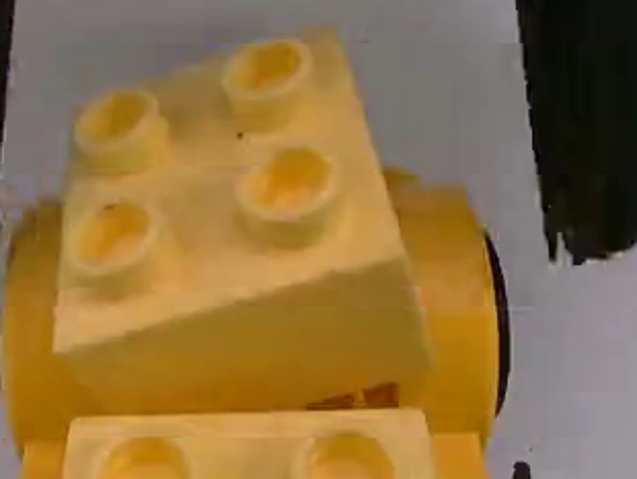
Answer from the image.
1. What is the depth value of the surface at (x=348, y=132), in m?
0.078 m
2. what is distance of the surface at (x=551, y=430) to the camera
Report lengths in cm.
11.4 cm
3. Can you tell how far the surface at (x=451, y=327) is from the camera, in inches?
3.5 in
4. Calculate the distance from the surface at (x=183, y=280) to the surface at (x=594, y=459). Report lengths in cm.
6.9 cm
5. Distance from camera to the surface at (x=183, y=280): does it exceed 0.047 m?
yes
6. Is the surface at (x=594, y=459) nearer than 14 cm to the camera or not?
yes
